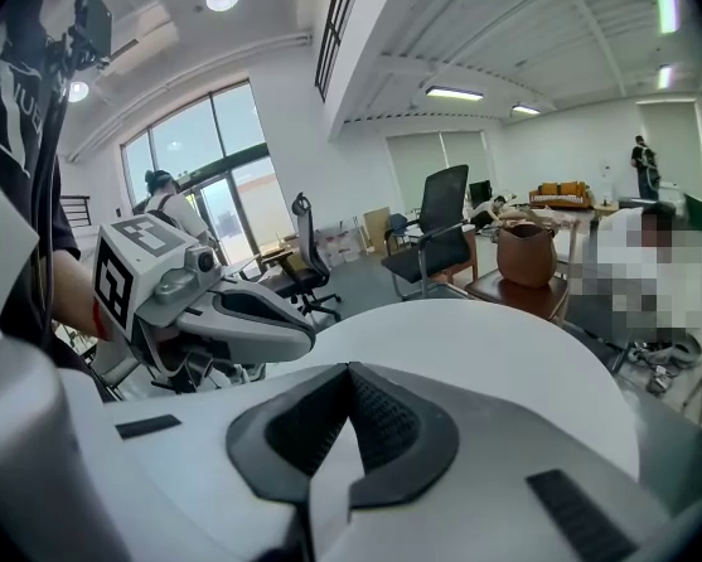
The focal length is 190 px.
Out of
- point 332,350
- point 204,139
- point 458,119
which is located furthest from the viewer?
point 458,119

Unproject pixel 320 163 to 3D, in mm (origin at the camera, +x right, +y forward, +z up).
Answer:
(-589, 3304, 2296)

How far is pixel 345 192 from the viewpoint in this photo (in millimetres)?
3566

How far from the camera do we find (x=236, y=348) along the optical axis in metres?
0.123

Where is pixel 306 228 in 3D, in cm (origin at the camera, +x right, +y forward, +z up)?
(-36.7, 152.2, 43.4)

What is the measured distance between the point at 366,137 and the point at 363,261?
263.0cm

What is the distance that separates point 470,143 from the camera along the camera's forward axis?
3.902 metres

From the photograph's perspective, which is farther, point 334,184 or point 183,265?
point 334,184

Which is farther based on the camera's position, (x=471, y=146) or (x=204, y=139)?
(x=471, y=146)

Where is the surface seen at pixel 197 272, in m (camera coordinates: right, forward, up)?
(-0.136, 0.142, 0.006)

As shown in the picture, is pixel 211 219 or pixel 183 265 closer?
pixel 183 265

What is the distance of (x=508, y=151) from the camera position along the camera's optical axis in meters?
3.728

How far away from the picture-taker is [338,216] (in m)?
3.647

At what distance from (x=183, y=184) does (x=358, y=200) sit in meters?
3.779

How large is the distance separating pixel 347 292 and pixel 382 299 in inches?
19.97

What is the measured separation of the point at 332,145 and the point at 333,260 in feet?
7.587

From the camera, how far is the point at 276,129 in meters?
2.918

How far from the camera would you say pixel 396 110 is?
298.7 centimetres

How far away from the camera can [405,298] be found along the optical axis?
1683 millimetres

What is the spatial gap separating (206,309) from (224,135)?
4.777 meters

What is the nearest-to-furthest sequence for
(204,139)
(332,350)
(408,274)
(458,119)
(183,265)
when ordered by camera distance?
(183,265), (332,350), (408,274), (204,139), (458,119)

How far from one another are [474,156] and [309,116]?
4.325m

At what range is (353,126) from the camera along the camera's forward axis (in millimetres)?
3223
